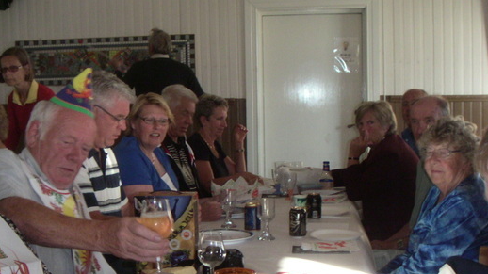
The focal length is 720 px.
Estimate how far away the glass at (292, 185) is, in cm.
401.0
